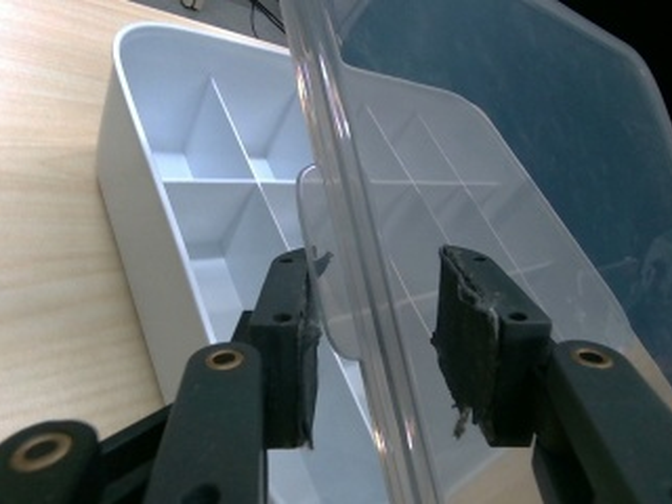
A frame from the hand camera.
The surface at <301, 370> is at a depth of 7.6 cm.
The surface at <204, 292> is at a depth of 24.1 cm.
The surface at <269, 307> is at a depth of 8.0 cm.
